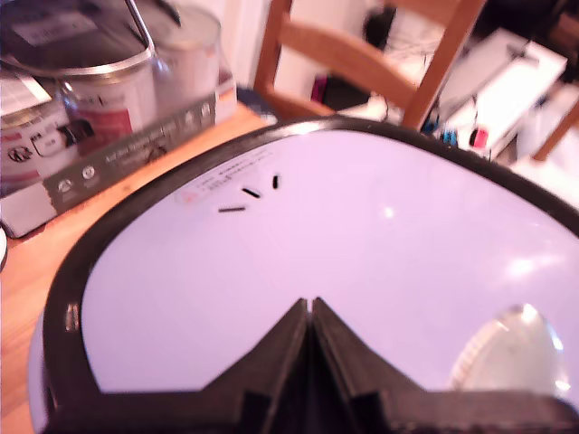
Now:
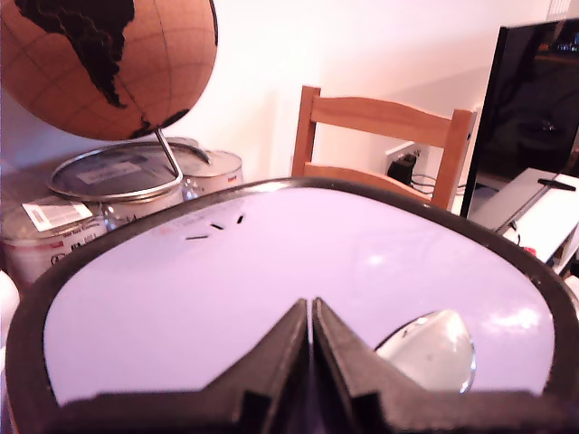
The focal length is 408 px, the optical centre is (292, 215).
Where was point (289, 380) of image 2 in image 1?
on the gripper
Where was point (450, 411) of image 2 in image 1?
on the gripper
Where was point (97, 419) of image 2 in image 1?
on the gripper
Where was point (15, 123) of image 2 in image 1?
out of view
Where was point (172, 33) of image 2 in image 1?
out of view
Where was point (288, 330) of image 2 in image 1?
on the gripper
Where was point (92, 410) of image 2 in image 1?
on the gripper
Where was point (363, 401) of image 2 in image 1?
on the gripper
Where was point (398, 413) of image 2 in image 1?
on the gripper
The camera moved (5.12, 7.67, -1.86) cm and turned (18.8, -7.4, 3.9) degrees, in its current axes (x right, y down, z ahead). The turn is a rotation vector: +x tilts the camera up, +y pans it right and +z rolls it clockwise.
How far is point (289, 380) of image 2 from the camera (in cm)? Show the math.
Same point in image 1: it moves with the camera, so can't triangulate
Depth by eye ≈ 9.1 cm
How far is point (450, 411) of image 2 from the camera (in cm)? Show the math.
Same point in image 1: it moves with the camera, so can't triangulate
Depth by eye ≈ 5.3 cm
